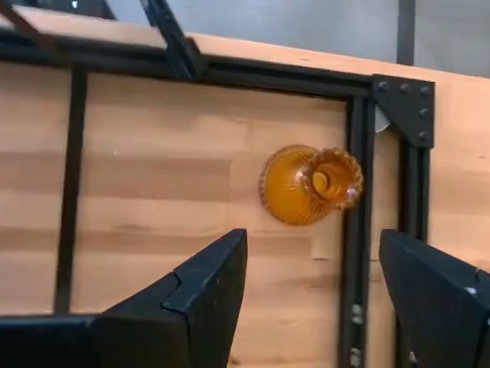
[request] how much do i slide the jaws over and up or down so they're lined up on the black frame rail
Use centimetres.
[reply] Translate 9.4 centimeters to the left and 5.2 centimeters up.
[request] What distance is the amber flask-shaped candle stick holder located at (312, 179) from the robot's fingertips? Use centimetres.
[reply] Something like 10.5 centimeters.
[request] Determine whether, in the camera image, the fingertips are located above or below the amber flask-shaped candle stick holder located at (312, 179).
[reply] The fingertips appear below the amber flask-shaped candle stick holder located at (312, 179) in the camera image.
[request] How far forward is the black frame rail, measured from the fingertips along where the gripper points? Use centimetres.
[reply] Approximately 16.8 centimeters.
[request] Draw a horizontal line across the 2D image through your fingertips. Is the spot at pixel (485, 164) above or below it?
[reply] The spot at pixel (485, 164) appears above the fingertips in the 2D image.
